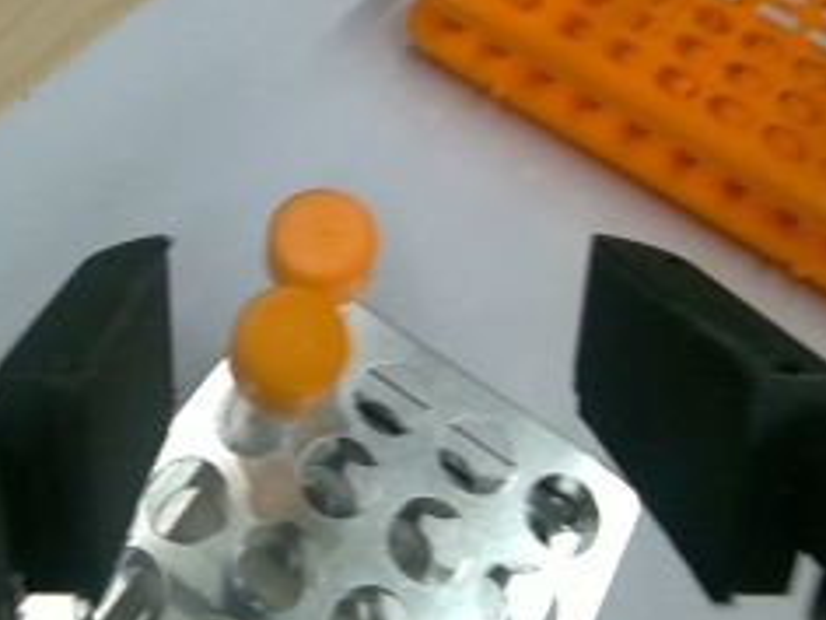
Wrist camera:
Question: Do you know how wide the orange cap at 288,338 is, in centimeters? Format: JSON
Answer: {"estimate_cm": 2.0}

